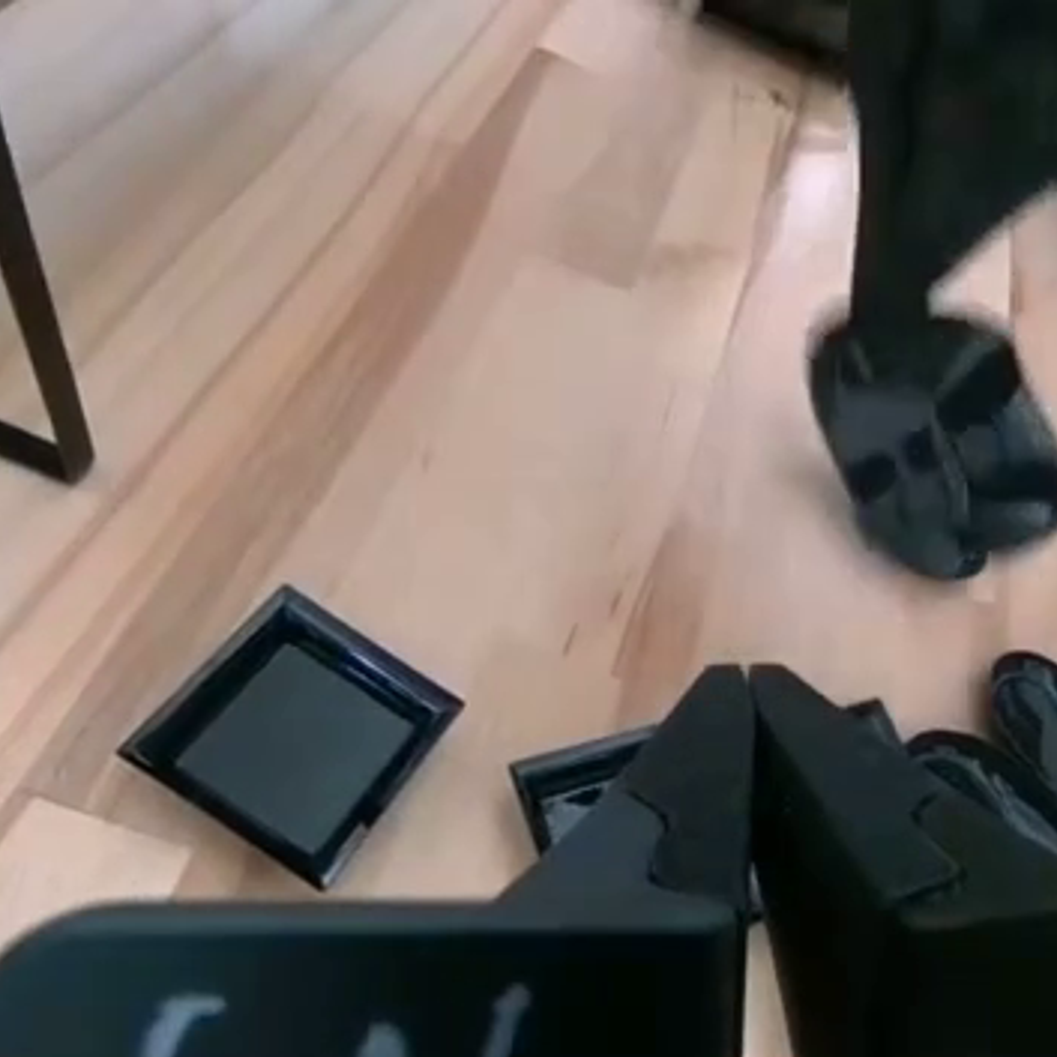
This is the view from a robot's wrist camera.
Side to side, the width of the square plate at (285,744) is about 6 centimeters.
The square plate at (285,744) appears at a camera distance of 26 centimeters.
